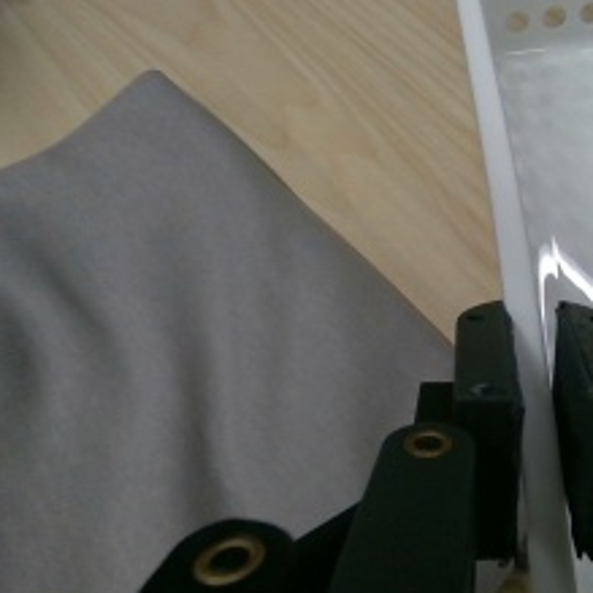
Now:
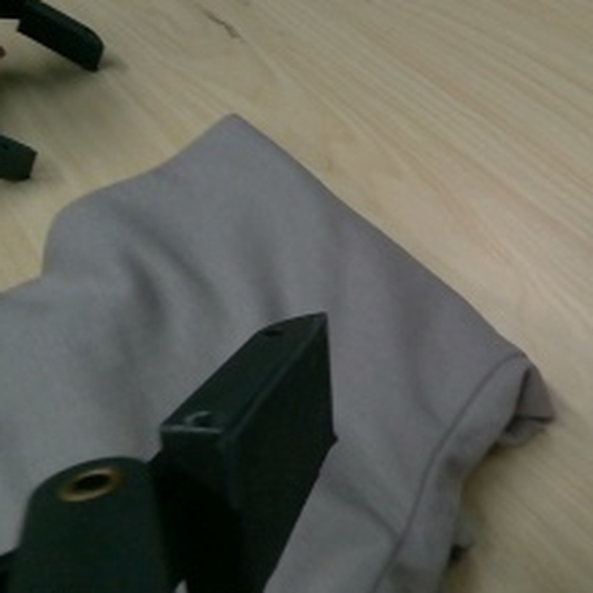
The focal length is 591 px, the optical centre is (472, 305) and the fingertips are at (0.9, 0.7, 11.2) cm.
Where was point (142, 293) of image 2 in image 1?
[4, 354]
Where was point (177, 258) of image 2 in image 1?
[65, 290]
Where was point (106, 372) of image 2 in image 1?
out of view
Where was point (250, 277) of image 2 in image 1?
[164, 320]
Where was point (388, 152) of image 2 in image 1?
[360, 121]
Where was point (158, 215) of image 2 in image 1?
[48, 218]
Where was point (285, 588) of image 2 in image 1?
out of view
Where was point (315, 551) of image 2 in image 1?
out of view
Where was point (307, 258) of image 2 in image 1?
[241, 292]
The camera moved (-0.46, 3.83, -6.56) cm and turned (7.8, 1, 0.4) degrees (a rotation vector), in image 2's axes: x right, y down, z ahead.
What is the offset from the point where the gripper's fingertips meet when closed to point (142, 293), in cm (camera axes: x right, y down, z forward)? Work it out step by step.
Match in image 1: (4, 354)
Lens distortion: small
With the camera's turn undone = (4, 354) rotated by (-7.8, -1, -0.4) degrees = (-23, 441)
Shift in x = -23 − 142 = -165 px
Pixels from centre = -23 − 472 = -495 px
Depth = (focal length × move right − pixels from centre × move ahead) / shift = (591 × (-0.46) − (-495) × (-6.56)) / (-165) = (-271.86 − 3247.2) / (-165) = -3519.06 / (-165) = 21.3 cm
Right of the camera = (x − centre x) × depth / focal length = (142 − 472) × 21.3 / 591 = -11.9 cm
Down from the camera = (y − centre y) × depth / focal length = (293 − 305) × 21.3 / 591 = -0.4 cm
From the fingertips = (right, down, depth) − fingertips = (-11.9, -0.4, 21.3) − (0.9, 0.7, 11.2) = (-12.8, -1.1, 10.1) cm
Between the fingers? no
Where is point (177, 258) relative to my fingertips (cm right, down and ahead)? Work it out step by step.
Match in image 1: (65, 290)
Lens distortion: small
With the camera's turn undone = (65, 290) rotated by (-7.8, -1, -0.4) degrees = (47, 374)
Shift in x = 47 − 177 = -130 px
Pixels from centre = 47 − 472 = -425 px
Depth = (focal length × move right − pixels from centre × move ahead) / shift = (591 × (-0.46) − (-425) × (-6.56)) / (-130) = (-271.86 − 2788) / (-130) = -3059.86 / (-130) = 23.5 cm
Right of the camera = (x − centre x) × depth / focal length = (177 − 472) × 23.5 / 591 = -11.7 cm
Down from the camera = (y − centre y) × depth / focal length = (258 − 305) × 23.5 / 591 = -1.9 cm
From the fingertips = (right, down, depth) − fingertips = (-11.7, -1.9, 23.5) − (0.9, 0.7, 11.2) = (-12.6, -2.6, 12.3) cm
Between the fingers? no
